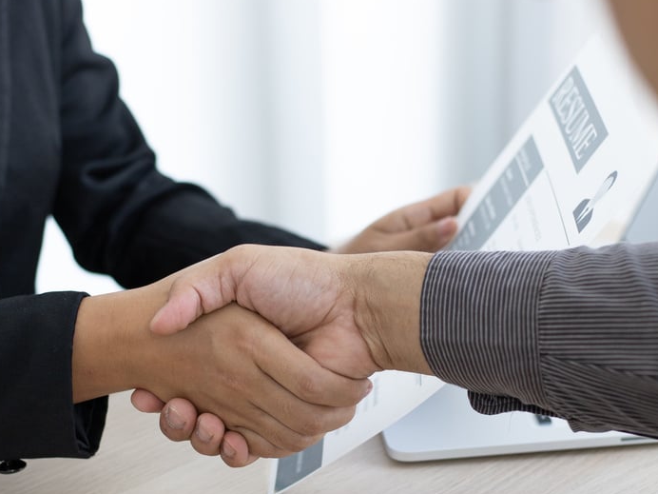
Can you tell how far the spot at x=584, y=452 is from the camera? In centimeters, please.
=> 108.8 cm
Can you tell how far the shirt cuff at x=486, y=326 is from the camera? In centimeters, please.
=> 102.3 cm
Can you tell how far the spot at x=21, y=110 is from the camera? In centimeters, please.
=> 134.0 cm
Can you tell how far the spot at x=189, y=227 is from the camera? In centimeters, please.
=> 137.8 cm
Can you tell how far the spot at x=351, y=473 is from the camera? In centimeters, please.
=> 108.2 cm
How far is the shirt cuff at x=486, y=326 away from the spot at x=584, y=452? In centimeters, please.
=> 12.1 cm
